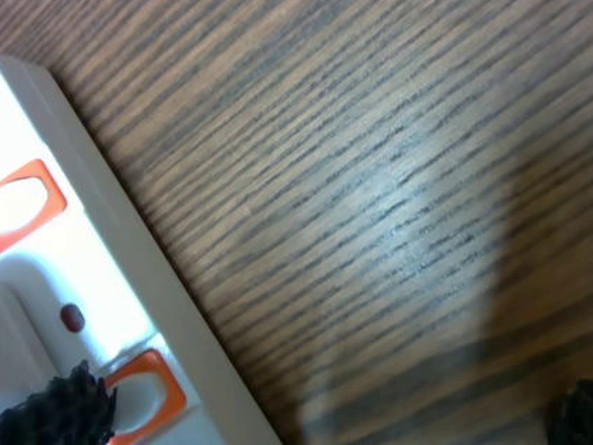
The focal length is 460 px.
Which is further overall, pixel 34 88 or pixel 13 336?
pixel 34 88

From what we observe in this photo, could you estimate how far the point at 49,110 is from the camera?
0.415ft

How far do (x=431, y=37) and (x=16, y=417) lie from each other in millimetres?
105

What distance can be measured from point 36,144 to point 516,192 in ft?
0.366

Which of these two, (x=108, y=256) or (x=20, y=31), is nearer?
(x=108, y=256)

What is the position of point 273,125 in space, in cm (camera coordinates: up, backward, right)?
(2.3, -11.4, -0.5)

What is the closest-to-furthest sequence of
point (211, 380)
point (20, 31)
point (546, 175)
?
point (546, 175)
point (211, 380)
point (20, 31)

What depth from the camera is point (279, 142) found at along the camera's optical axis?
0.113 metres

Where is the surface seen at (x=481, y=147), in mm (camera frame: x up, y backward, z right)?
(16, -95, 40)

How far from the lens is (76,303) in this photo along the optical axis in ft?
0.363

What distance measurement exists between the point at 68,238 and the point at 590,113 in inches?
4.62

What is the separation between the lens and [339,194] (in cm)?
10.8

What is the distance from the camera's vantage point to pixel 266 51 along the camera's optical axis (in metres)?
0.114

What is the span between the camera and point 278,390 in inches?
4.61

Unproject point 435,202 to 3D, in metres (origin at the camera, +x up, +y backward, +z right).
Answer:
(0.004, -0.100, 0.031)

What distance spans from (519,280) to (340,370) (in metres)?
0.047

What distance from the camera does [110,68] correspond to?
132 mm

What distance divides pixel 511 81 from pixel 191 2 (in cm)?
8.1

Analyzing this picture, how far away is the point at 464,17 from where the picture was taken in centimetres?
9.5

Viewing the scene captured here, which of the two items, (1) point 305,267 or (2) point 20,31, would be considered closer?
(1) point 305,267

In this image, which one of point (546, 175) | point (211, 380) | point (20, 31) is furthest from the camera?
point (20, 31)

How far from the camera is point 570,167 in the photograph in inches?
3.50

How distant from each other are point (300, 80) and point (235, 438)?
0.084 metres
